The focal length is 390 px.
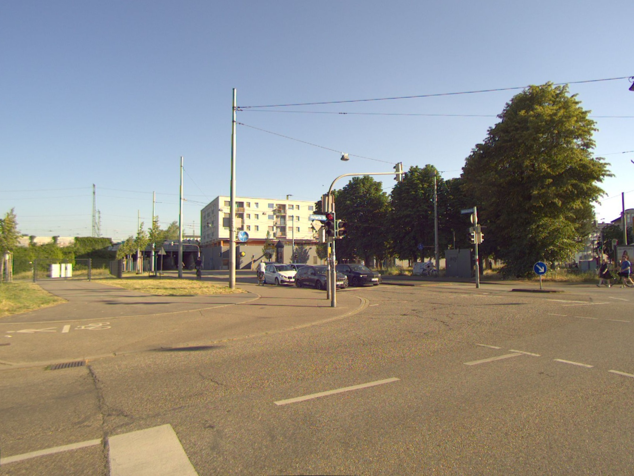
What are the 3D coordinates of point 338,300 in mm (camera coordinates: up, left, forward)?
(-2192, -796, 14271)

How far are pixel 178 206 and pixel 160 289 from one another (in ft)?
55.3

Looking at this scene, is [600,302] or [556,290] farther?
[556,290]

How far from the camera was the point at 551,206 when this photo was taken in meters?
32.5

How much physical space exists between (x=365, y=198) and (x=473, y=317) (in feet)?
150

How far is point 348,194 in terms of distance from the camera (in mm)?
55343

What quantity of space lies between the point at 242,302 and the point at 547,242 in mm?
27604

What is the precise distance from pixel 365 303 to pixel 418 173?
1530 inches

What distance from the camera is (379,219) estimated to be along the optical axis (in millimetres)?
54793

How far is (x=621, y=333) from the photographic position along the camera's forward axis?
7.27 metres

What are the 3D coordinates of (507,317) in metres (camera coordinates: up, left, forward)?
(-1.89, -4.71, 9.65)

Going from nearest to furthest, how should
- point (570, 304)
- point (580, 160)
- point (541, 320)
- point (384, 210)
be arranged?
point (541, 320)
point (570, 304)
point (580, 160)
point (384, 210)

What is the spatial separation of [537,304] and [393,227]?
5180 centimetres

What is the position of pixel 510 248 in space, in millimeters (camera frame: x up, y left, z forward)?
(-845, -16948, 34203)

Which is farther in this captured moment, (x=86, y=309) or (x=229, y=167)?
(x=229, y=167)

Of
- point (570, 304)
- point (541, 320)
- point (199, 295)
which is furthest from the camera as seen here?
point (199, 295)

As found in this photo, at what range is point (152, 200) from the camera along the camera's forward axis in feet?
166

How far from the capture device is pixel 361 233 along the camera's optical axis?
57.2 m

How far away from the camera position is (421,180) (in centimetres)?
4903

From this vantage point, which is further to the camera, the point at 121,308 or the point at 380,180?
the point at 380,180

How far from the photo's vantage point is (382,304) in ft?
43.8

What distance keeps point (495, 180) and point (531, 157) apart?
3.14 m

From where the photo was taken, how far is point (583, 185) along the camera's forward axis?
3038 cm
